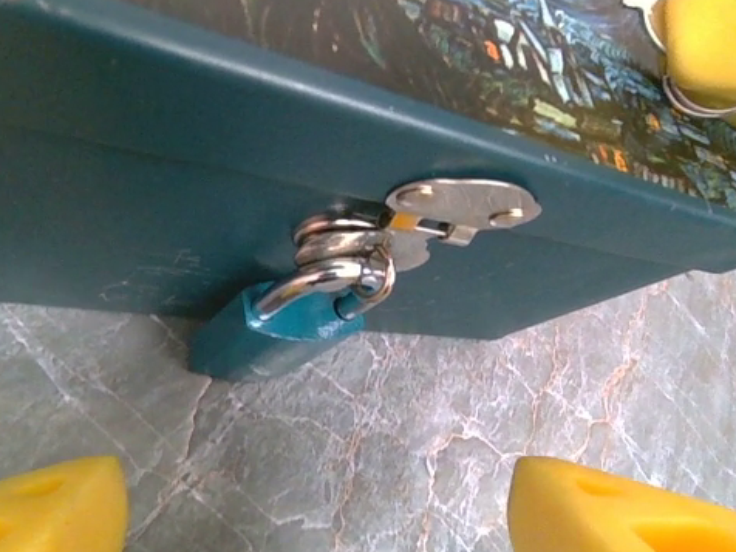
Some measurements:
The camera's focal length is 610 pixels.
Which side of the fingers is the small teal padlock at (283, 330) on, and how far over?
left by 0.006 m
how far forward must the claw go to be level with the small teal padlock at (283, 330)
0.015 m
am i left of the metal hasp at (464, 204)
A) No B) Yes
B) Yes
